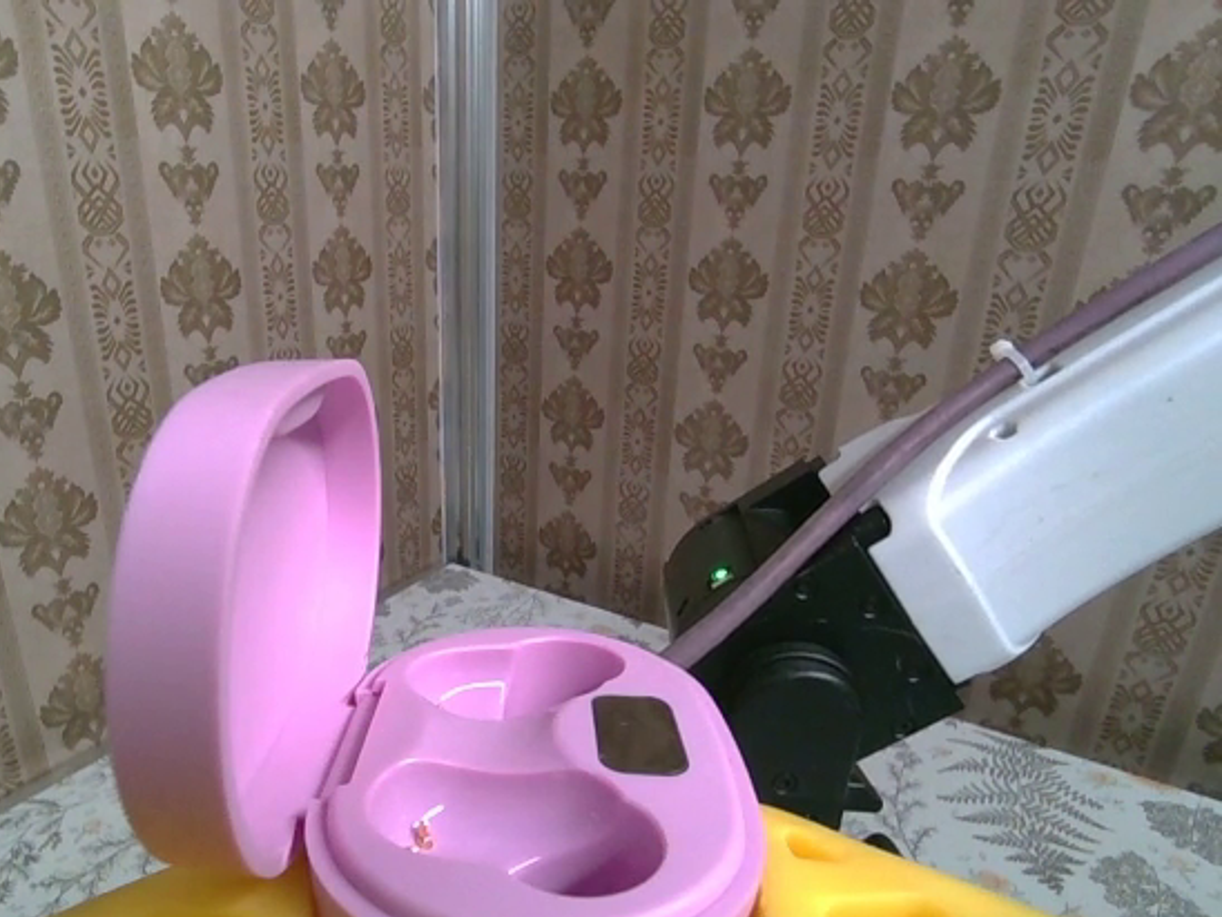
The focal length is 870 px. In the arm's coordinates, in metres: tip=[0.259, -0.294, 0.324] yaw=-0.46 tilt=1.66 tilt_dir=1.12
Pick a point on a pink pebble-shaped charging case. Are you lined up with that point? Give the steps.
Pink pebble-shaped charging case: pixel (531, 826)
Spot straight below the gripper: (532, 854)
Gap right in the picture: about 0.000 m
Gap up in the picture: about -0.010 m, ignoring height (the point only appears above the landing spot because of the viewpoint)
Picture right, in the arm's axes = (cos(yaw), sin(yaw)) = (cos(-0.46), sin(-0.46)) = (0.896, -0.444)
Picture up, in the arm's axes = (-sin(yaw), cos(yaw)) = (0.444, 0.896)
Move = gap right * picture right + gap up * picture up = 0.000 * (0.896, -0.444) + (-0.010) * (0.444, 0.896) = (-0.004, -0.009) m
Goal = tip + move = (0.259, -0.294) + (-0.004, -0.009) = (0.255, -0.303) m
Distance to move = sqrt((-0.004)^2 + (-0.009)^2) = 0.010 m
Lined up (within 0.02 m)? 0.010 < 0.02, so yes
